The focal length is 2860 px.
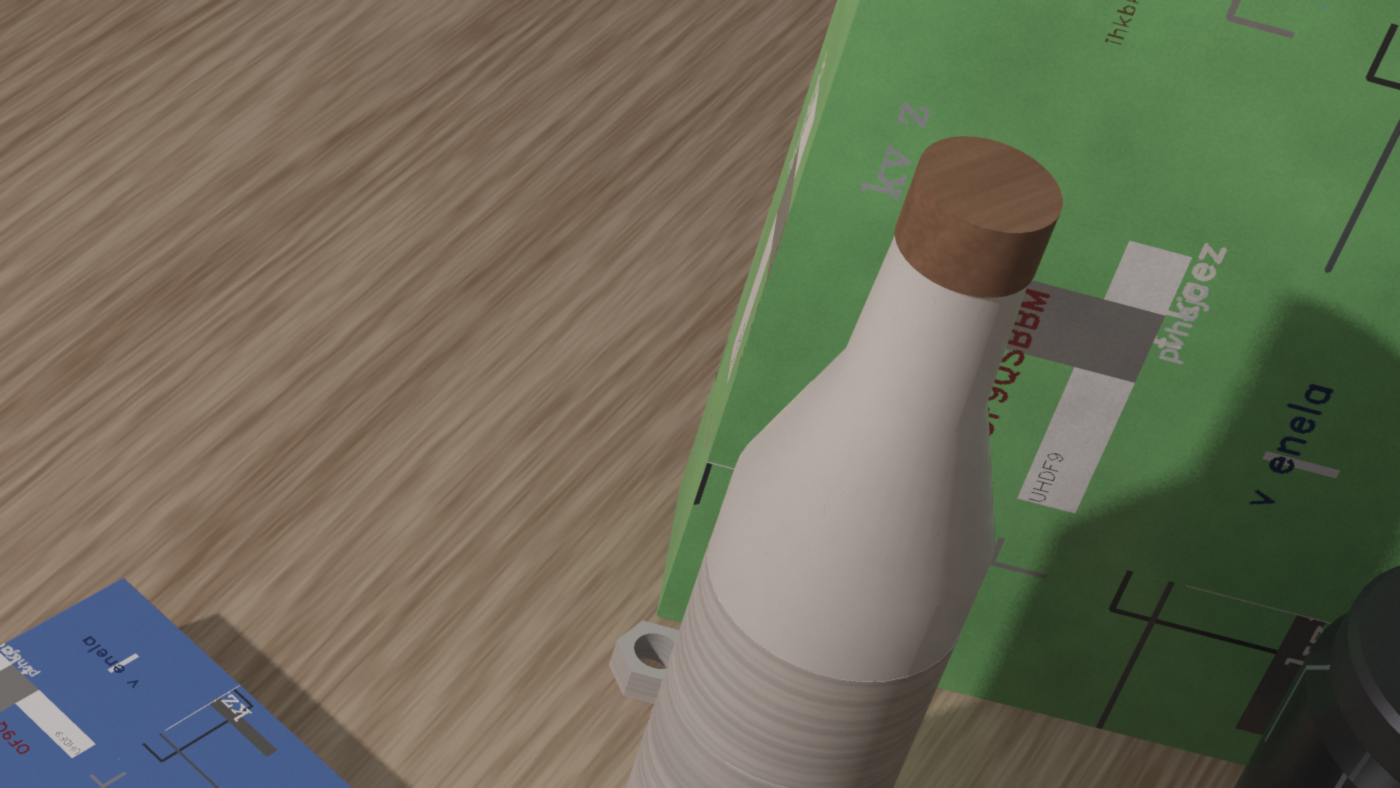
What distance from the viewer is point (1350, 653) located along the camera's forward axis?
65.6 cm

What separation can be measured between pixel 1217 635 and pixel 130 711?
0.938ft

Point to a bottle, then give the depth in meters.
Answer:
(861, 509), 0.598 meters

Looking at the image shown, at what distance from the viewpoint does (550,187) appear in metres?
0.911

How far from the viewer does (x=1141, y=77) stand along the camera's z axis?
65.1 cm

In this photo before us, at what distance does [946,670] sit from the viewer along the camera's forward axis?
78.3 centimetres

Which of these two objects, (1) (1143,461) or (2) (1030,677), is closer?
(1) (1143,461)

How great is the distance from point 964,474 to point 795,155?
0.141 metres

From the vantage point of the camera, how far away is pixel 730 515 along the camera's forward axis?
0.622 meters

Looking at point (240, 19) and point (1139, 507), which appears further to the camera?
point (240, 19)

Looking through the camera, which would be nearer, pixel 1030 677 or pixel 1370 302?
pixel 1370 302

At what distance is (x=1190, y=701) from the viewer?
2.558 feet

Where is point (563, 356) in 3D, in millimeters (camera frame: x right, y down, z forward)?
(-41, -11, 853)

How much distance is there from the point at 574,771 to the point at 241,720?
9.4cm

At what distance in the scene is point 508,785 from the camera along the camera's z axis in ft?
2.386

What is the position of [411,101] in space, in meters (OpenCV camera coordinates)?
(-0.094, -0.095, 0.927)

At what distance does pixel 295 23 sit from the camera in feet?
3.094

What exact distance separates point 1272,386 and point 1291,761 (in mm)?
94
